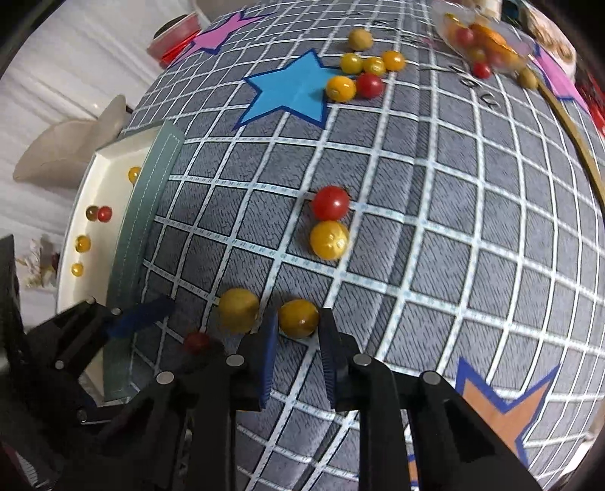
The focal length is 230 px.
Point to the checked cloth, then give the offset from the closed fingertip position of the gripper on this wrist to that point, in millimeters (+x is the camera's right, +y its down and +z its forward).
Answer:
[453,226], offset (95, -56, -12)

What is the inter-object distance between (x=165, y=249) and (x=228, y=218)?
7.1 centimetres

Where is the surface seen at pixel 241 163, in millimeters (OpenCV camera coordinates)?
(-45, -76, 173)

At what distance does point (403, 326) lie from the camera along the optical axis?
118 millimetres

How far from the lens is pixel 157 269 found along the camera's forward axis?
0.180m

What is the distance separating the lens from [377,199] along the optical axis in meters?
0.134

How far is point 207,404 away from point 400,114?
0.203 m

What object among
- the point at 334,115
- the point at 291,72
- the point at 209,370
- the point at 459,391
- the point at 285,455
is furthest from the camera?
the point at 291,72

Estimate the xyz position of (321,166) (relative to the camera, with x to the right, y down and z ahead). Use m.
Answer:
(0.017, -0.062, 0.149)

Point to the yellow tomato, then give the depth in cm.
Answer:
(298, 318), 11.8 cm

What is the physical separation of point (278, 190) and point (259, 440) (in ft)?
0.589

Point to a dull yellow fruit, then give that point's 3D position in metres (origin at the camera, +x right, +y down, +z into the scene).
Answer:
(238, 309), at (-0.034, 0.030, 0.130)

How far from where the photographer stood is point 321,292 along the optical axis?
0.136 metres

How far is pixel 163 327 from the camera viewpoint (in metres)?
0.168

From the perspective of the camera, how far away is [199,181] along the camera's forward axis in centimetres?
18.4

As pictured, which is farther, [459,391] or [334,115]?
[334,115]

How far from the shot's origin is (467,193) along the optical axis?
117 mm

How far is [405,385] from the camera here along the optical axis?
0.066 m

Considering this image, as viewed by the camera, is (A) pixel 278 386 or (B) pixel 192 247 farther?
(B) pixel 192 247

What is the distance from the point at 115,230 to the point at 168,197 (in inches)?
3.72
